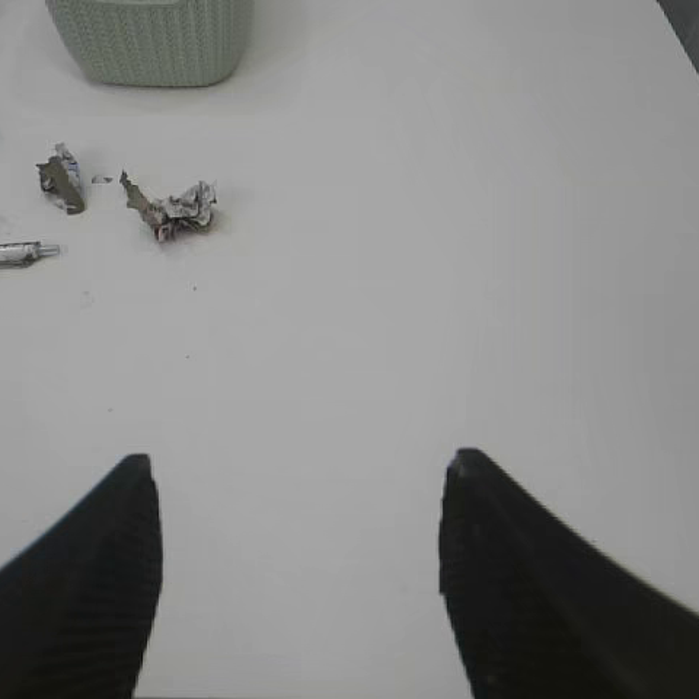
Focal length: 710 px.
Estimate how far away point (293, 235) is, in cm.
46.8
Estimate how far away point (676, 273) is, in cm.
45.2
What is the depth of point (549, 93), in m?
0.56
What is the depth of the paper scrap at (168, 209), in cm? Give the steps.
Physical span ≈ 5.7 cm
Edges: (126, 205), (213, 215)
Apparent span = sqrt((213 - 126)^2 + (215 - 205)^2) = 88 px
Depth = focal length * physical span / apparent span = 710 * 5.7 / 88 = 46.0 cm
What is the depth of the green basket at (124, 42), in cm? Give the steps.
Physical span ≈ 13.1 cm
Edges: (66, 43), (245, 43)
Apparent span = 245 - 66 = 179 px
Depth = focal length * physical span / apparent span = 710 * 13.1 / 179 = 52.0 cm
